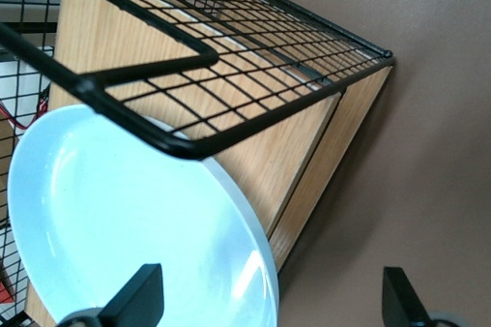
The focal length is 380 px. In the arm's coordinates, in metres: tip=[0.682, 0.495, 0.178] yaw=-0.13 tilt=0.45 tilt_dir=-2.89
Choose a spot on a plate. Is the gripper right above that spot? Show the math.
Plate: pixel (103, 205)
Where the gripper would land: (371, 153)
Error right in the picture ≈ -0.123 m
Error up in the picture ≈ 0.004 m
Picture right, in the arm's axes = (cos(yaw), sin(yaw)) = (cos(-0.13), sin(-0.13)) = (0.992, -0.130)
Picture up, in the arm's axes = (-sin(yaw), cos(yaw)) = (0.130, 0.992)
Move = error right · picture right + error up · picture up = -0.123 · (0.992, -0.130) + 0.004 · (0.130, 0.992) = (-0.121, 0.020) m
Goal = tip + move = (0.682, 0.495) + (-0.121, 0.020) = (0.561, 0.515) m
Distance to move = √((-0.121)² + 0.020²) = 0.123 m
Lined up (within 0.02 m)? 0.123 ≥ 0.02, so no
